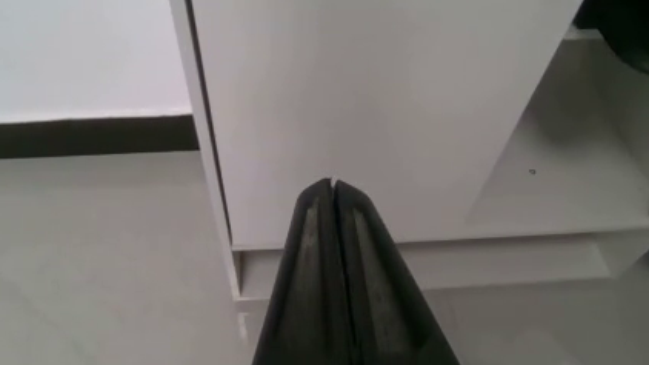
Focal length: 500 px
<question>How far away from the viewer does the surface at (31,117) sit in millimetres? Tell me briefly.</question>
<answer>In camera coordinates, the surface at (31,117) has a depth of 556 millimetres.</answer>
<question>How far away from the viewer does the surface at (199,244) sit in millimetres? Tell me briefly.</question>
<answer>In camera coordinates, the surface at (199,244) has a depth of 551 millimetres.</answer>
<question>How far away from the viewer does the surface at (648,330) sit in millimetres? Tell me briefly.</question>
<answer>In camera coordinates, the surface at (648,330) has a depth of 544 millimetres.</answer>
<question>How far away from the viewer does the surface at (291,119) sit in millimetres? Tell me briefly.</question>
<answer>In camera coordinates, the surface at (291,119) has a depth of 327 millimetres.</answer>
<question>How far away from the viewer does the surface at (615,184) sit in millimetres? Tell me briefly.</question>
<answer>In camera coordinates, the surface at (615,184) has a depth of 486 millimetres.</answer>
